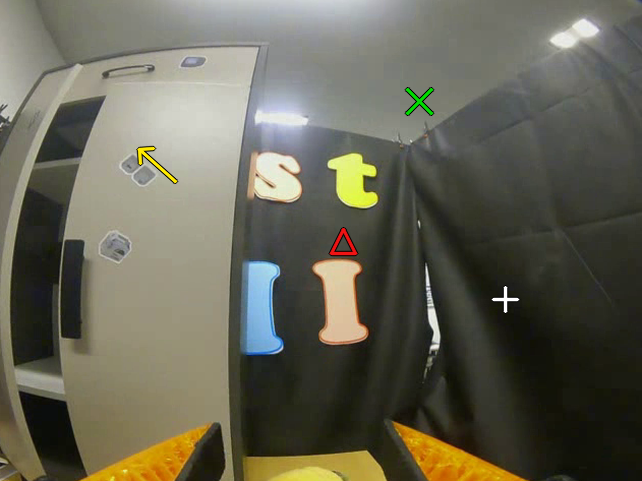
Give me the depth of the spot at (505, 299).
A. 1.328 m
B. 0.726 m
B
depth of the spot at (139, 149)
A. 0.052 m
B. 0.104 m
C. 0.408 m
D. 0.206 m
C
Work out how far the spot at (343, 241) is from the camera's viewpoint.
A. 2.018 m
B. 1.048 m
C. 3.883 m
B
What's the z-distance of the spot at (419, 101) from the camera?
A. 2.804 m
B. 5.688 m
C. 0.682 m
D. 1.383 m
D
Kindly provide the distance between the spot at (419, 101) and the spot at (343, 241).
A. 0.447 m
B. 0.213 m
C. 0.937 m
C
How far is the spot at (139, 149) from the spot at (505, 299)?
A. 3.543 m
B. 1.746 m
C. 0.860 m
C
